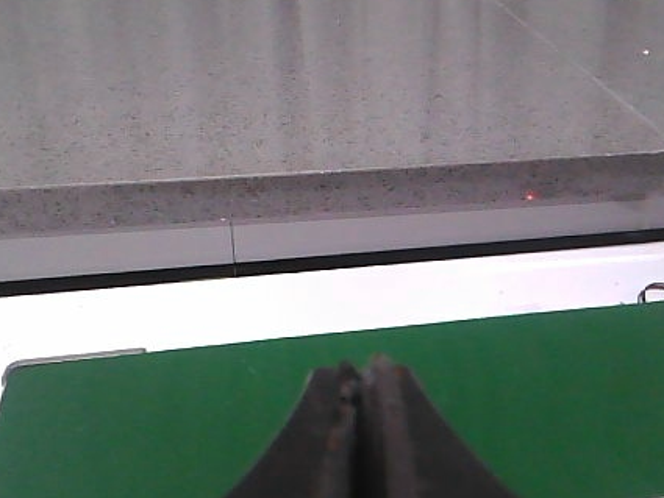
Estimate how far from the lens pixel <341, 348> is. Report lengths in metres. 0.461 metres
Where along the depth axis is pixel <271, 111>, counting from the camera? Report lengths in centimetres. 71.4 centimetres
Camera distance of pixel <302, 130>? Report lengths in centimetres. 67.5 centimetres
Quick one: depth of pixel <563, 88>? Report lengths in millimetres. 763 millimetres
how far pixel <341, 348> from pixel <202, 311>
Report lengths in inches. 7.2 inches
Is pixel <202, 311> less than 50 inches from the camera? Yes
